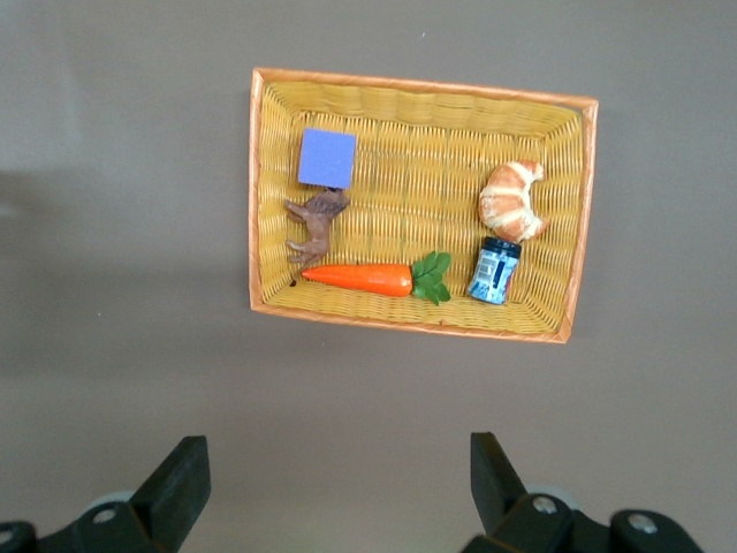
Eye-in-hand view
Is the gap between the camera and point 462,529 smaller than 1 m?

Yes.

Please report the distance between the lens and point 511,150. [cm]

It's roughly 56.3 cm from the lens.

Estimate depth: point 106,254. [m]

That's 0.599 m.

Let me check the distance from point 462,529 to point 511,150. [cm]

Around 53.3 cm.

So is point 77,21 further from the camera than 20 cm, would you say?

Yes.

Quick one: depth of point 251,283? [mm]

Maybe 543 mm.

